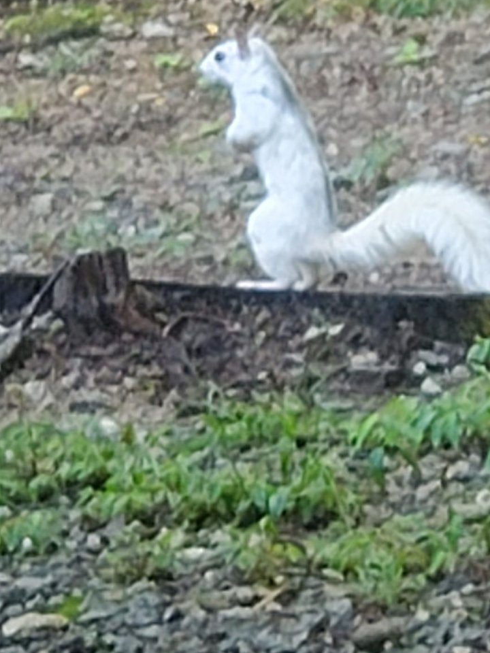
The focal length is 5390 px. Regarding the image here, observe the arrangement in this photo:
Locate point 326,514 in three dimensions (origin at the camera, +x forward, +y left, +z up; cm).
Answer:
(881, -13, -31)

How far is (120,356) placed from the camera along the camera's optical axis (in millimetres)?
10169

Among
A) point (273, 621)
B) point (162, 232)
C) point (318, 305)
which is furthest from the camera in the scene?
point (162, 232)

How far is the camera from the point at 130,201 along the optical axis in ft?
44.6

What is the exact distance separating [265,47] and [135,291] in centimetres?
235

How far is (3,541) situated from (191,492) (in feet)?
1.27

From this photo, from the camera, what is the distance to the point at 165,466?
29.6 ft

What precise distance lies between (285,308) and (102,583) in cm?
213

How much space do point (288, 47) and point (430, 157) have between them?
1.63 meters

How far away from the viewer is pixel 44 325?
10.2 metres

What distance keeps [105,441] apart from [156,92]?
5.67 metres

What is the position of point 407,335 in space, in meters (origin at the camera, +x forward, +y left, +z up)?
(10.40, -0.31, -0.02)

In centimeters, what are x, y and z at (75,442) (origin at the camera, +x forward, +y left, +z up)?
(922, 29, -20)

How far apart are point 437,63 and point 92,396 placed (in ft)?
16.8

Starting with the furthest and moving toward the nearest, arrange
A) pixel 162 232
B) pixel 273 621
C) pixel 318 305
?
pixel 162 232, pixel 318 305, pixel 273 621

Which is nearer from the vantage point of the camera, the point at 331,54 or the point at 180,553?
the point at 180,553

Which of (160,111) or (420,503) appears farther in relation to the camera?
(160,111)

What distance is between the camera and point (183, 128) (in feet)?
47.5

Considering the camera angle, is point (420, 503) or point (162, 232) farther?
point (162, 232)

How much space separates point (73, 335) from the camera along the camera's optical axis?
10.2m

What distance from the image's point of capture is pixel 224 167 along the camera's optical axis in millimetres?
13963

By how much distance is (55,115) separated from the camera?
14747 millimetres

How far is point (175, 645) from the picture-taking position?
785cm
